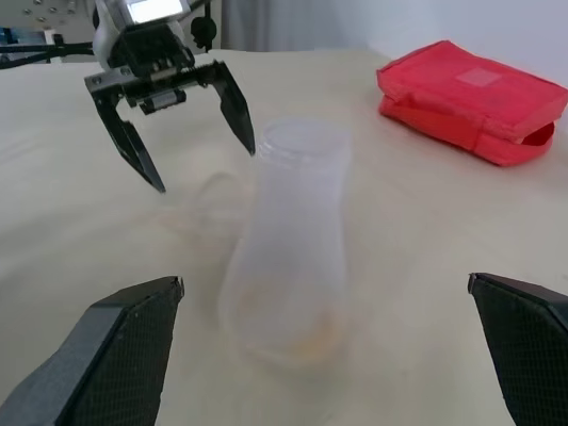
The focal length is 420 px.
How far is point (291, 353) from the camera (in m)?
0.276
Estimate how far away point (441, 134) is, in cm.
58.1
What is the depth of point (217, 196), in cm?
41.1
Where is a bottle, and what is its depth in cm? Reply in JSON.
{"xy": [296, 181], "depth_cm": 21.9}
